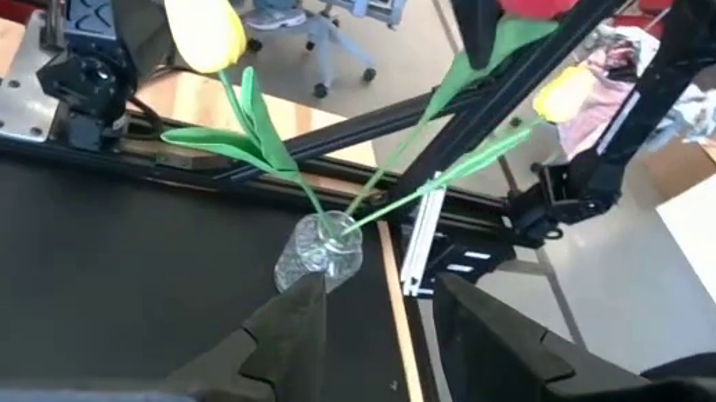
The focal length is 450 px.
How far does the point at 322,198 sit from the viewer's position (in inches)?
21.71

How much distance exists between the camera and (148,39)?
37.1 centimetres

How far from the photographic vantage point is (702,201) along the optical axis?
3.043 metres

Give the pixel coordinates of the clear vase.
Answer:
(319,247)

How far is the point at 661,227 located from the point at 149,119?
3.437 metres

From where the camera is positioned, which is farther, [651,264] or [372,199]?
[651,264]

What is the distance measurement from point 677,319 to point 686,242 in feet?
2.785

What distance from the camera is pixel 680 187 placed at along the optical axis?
127.28 inches

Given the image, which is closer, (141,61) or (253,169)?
(141,61)

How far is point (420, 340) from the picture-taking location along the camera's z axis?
509mm

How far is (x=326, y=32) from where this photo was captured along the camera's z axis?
239.2 centimetres

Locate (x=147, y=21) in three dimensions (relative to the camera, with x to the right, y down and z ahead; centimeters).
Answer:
(-17.5, -14.9, 36.9)

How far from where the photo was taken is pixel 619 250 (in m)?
2.590

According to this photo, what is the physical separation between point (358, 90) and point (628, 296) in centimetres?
177.3

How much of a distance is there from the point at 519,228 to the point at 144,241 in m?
0.530

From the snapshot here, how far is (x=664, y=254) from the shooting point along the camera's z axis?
283.4 cm

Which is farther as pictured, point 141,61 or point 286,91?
point 286,91

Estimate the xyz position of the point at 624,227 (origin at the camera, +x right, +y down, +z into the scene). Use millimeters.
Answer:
(1636, 164, 2786)
